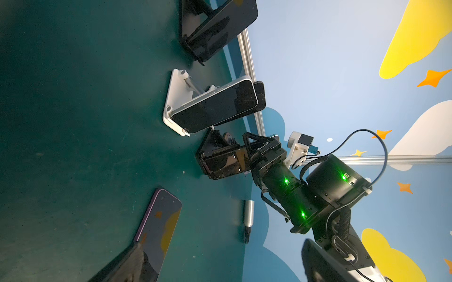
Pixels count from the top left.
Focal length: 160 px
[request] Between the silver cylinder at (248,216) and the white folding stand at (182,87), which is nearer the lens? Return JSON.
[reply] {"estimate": "white folding stand"}
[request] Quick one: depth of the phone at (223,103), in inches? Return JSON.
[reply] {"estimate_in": 10}
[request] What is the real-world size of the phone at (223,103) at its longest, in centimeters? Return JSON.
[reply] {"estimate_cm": 14}
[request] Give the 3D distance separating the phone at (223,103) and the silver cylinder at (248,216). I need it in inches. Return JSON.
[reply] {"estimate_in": 24}
